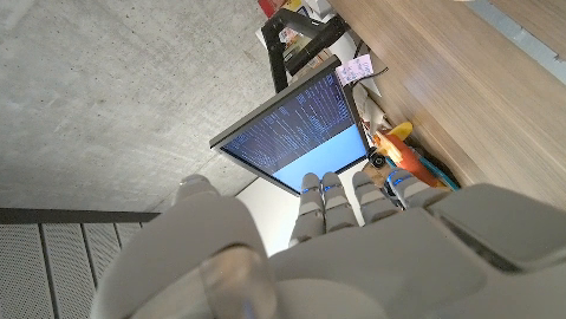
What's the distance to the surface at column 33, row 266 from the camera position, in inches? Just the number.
46.3
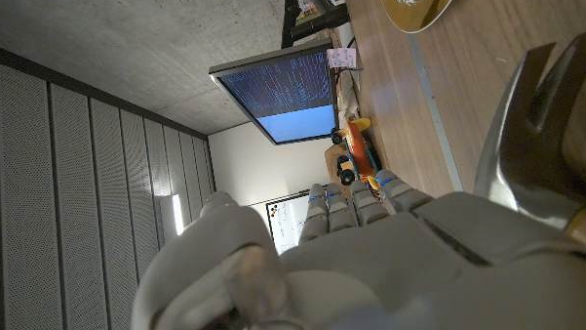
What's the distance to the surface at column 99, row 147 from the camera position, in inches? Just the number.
54.7
